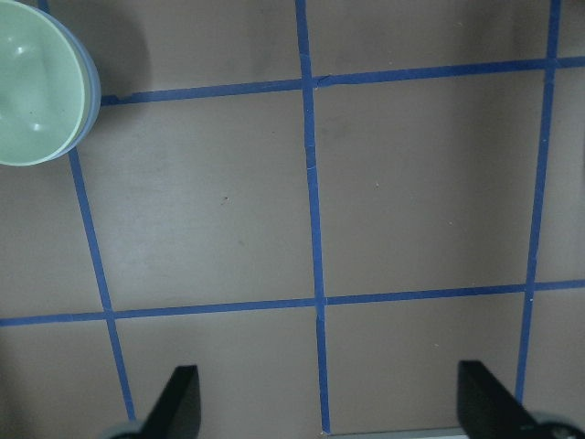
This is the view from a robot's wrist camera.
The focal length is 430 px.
Prompt: Relative to the gripper's current aim, how far over and up or down is the green bowl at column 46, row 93?
A) 10.2 inches right; 6.0 inches up B) 10.2 inches right; 6.0 inches down C) 10.2 inches left; 6.0 inches down D) 10.2 inches left; 6.0 inches up
Response: D

Prompt: What is the projected distance from the fingertips to the green bowl along the approach direction?
A) 47.0 inches B) 28.9 inches C) 10.9 inches D) 17.7 inches
Response: C

